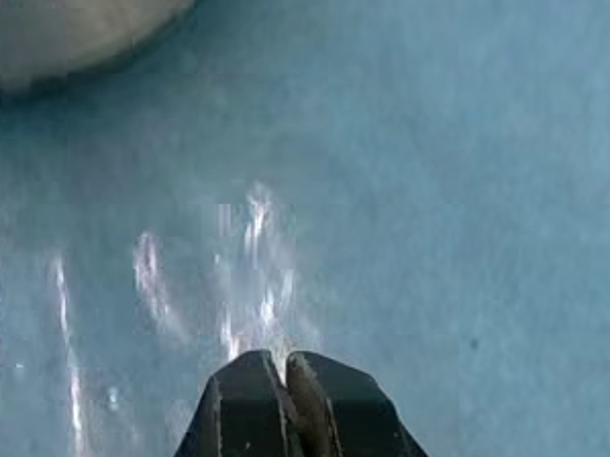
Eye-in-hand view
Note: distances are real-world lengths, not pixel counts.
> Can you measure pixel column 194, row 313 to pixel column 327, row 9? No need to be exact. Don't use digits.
three inches
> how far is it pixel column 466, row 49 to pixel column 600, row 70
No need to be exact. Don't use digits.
one inch
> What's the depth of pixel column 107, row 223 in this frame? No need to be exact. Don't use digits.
five inches
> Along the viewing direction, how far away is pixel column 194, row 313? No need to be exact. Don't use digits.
five inches
